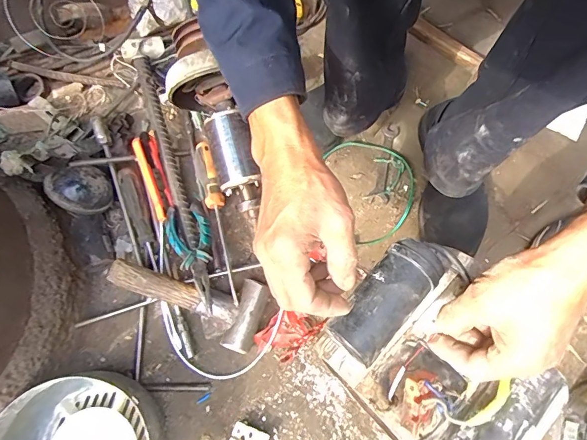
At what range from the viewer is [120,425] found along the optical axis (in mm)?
500

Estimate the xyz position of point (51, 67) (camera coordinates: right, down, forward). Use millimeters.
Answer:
(-402, -255, 662)

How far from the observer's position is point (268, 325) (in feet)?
1.796

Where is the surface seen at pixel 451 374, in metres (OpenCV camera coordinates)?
(0.151, 0.147, 0.376)

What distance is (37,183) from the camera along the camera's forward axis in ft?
1.862

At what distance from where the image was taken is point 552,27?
0.290 metres

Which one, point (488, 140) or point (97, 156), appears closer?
point (488, 140)

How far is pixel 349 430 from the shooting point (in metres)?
0.518

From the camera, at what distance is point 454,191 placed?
461mm

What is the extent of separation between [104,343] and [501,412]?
48.5cm

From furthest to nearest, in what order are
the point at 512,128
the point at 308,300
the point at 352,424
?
the point at 352,424 → the point at 512,128 → the point at 308,300

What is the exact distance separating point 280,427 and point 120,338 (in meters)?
0.244

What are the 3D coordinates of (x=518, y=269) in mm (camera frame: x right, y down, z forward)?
(164, 35, 282)

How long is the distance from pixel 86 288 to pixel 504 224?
2.066 feet

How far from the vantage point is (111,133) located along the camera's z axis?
0.606 metres

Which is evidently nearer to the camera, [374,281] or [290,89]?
[290,89]

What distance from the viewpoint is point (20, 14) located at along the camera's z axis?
595mm

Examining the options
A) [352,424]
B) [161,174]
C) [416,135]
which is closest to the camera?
[352,424]

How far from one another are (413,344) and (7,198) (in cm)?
51.9

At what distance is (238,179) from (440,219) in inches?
11.44

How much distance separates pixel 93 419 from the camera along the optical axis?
0.497m

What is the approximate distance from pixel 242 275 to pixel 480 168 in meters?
0.339

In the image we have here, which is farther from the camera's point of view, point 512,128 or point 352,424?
point 352,424
